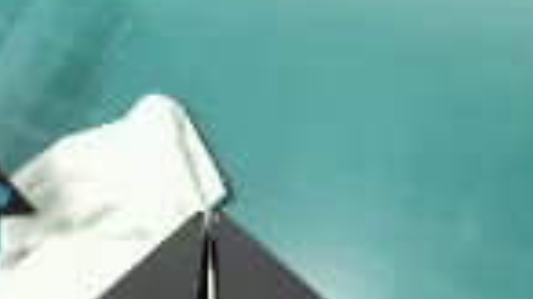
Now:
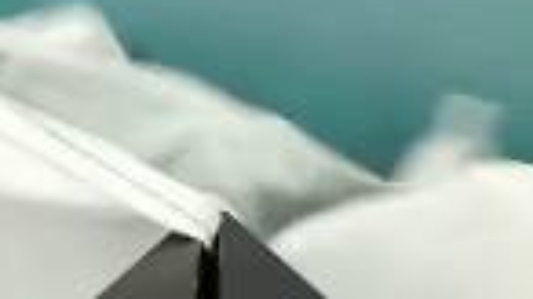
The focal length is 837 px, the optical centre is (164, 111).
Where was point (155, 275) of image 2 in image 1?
on the gripper
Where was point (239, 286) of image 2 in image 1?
on the gripper
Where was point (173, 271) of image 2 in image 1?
on the gripper
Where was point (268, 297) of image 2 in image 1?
on the gripper
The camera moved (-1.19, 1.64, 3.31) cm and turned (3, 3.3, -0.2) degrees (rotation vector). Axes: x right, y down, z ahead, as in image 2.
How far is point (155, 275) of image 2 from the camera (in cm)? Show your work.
Match in image 1: it moves with the camera, so can't triangulate
Depth ~ 13.4 cm
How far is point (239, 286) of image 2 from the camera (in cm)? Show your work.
Match in image 1: it moves with the camera, so can't triangulate
Depth ~ 13.0 cm
